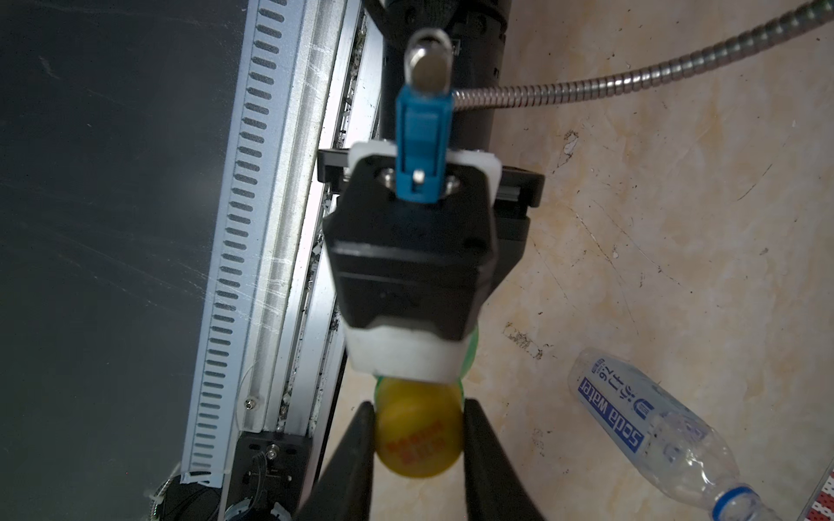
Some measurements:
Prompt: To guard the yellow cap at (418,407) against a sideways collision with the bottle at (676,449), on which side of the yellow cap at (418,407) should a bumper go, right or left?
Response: Right.

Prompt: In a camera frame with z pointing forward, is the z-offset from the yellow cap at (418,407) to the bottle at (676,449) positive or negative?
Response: Positive.

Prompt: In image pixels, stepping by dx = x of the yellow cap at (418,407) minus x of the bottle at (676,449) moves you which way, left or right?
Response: Left.

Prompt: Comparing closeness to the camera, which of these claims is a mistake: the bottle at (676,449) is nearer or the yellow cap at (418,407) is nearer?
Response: The bottle is nearer.

